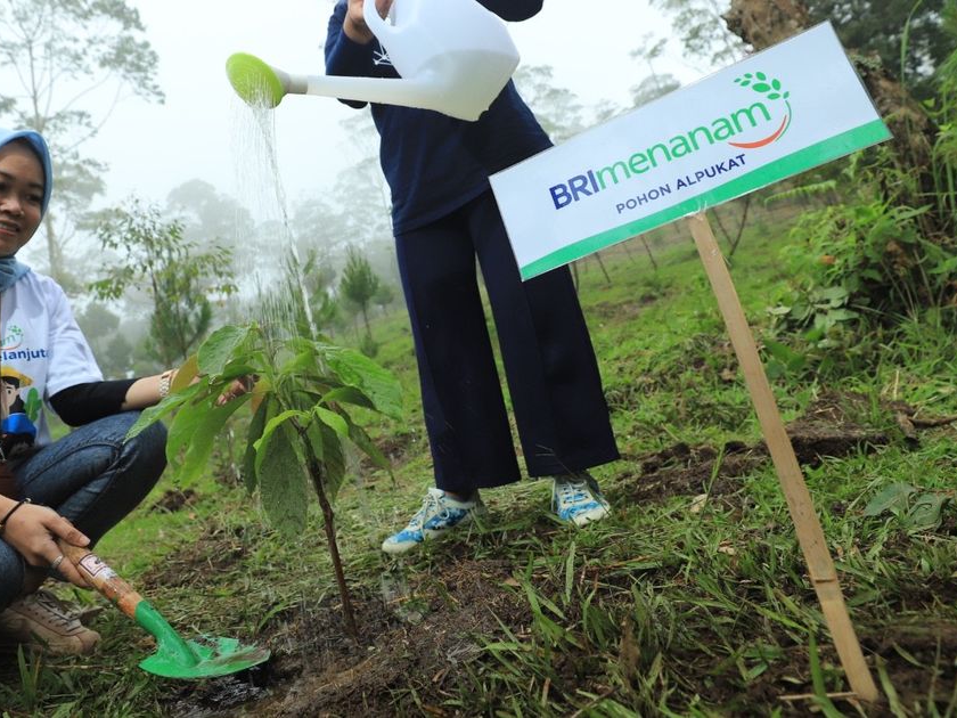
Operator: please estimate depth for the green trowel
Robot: 1.21 m
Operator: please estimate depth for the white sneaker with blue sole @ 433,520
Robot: 1.60 m
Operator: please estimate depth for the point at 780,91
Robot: 0.89 m
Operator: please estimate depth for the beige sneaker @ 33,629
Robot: 1.47 m
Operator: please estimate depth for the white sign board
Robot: 0.92 m
